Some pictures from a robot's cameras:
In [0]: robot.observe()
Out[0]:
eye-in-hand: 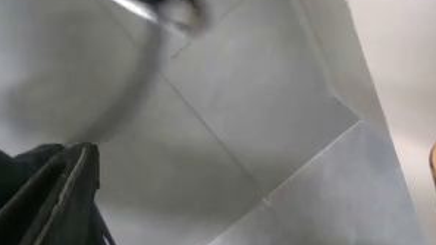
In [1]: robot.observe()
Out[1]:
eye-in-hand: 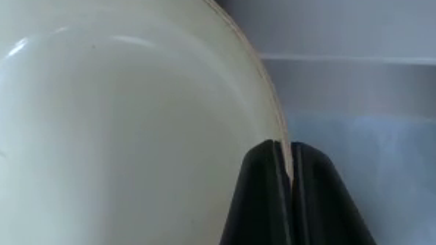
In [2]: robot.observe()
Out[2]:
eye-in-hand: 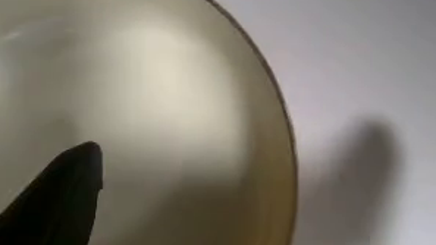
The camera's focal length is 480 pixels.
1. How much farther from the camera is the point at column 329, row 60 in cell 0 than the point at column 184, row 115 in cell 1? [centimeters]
59.6 cm
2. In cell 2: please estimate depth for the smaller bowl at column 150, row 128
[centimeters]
Roughly 18.7 cm
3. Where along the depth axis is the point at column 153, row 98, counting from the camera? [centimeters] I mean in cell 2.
Roughly 18.7 cm
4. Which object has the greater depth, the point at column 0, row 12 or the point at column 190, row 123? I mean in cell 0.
The point at column 190, row 123
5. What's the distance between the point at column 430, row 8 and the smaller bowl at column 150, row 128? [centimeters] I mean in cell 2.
Roughly 11.9 cm
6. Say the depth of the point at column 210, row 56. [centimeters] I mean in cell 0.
Roughly 69.9 cm
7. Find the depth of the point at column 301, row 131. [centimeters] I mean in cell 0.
Roughly 86.2 cm
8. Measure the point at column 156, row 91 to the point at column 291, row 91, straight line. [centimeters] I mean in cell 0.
Roughly 23.1 cm
